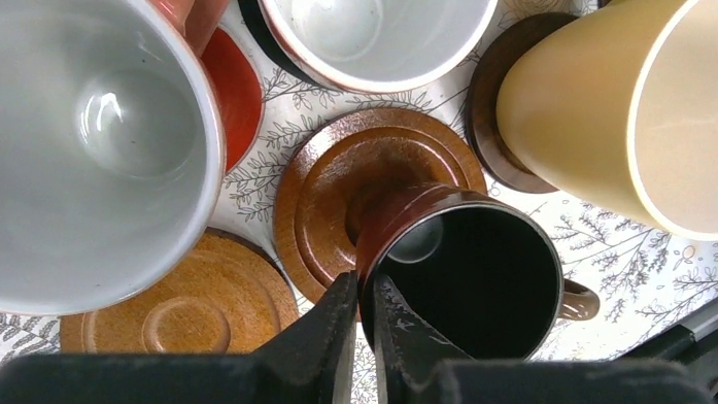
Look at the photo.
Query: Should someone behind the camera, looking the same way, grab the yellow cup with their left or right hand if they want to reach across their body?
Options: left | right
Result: left
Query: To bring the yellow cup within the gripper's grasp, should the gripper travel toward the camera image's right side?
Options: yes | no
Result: yes
